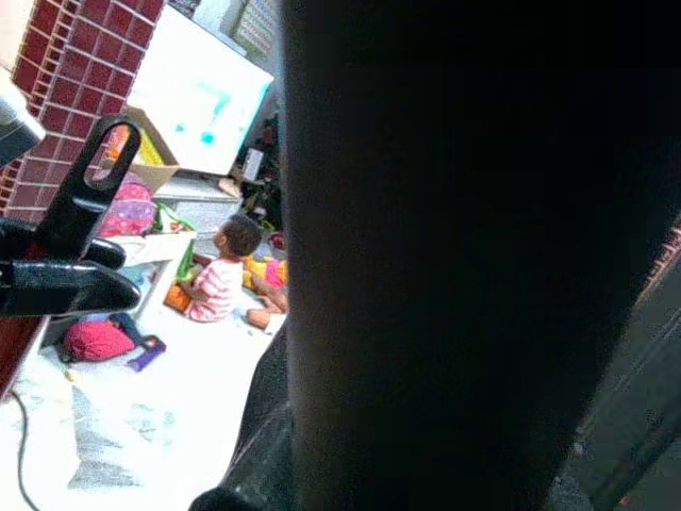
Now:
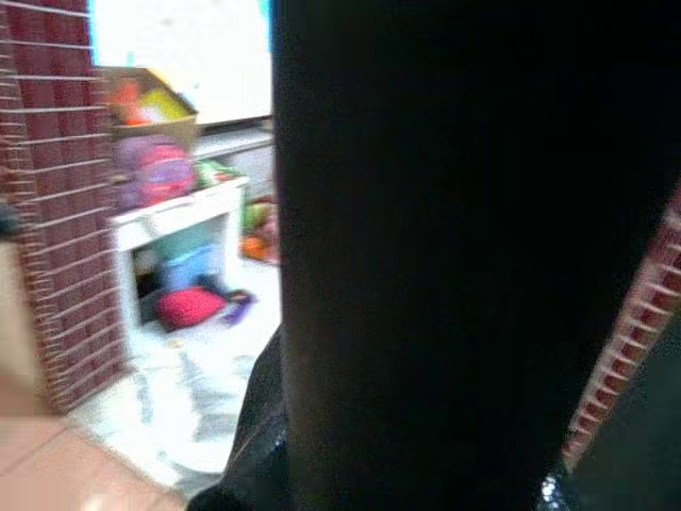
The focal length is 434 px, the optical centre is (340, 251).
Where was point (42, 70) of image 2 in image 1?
[76, 105]
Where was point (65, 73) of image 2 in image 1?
[92, 112]
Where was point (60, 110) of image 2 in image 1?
[73, 139]
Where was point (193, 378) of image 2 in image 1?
[82, 417]
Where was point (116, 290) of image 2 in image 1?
hidden
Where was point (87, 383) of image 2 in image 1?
out of view
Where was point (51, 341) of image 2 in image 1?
out of view
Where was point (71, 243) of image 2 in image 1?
hidden
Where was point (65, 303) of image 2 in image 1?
out of view
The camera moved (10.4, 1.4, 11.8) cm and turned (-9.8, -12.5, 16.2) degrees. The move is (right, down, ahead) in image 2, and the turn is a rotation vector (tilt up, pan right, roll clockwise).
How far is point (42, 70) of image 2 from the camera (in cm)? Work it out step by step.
Same point in image 1: (76, 105)
Lens distortion: small
With the camera's turn undone = (76, 105) rotated by (9.8, 12.5, -16.2) degrees = (143, 104)
Parallax in x = 143 - 42 = 101 px
Pixels from centre = 143 - 340 = -197 px
Depth = (focal length · move right - pixels from centre · move ahead) / parallax = (434 · 10.4 - (-197) · 11.8) / 101 = (4513.6 - (-2324.6)) / 101 = 6838.2 / 101 = 67.7 cm
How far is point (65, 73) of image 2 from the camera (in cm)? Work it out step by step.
Same point in image 1: (92, 112)
Lens distortion: small
With the camera's turn undone = (92, 112) rotated by (9.8, 12.5, -16.2) degrees = (158, 105)
Parallax in x = 158 - 65 = 93 px
Pixels from centre = 158 - 340 = -182 px
Depth = (focal length · move right - pixels from centre · move ahead) / parallax = (434 · 10.4 - (-182) · 11.8) / 93 = (4513.6 - (-2147.6)) / 93 = 6661.2 / 93 = 71.6 cm
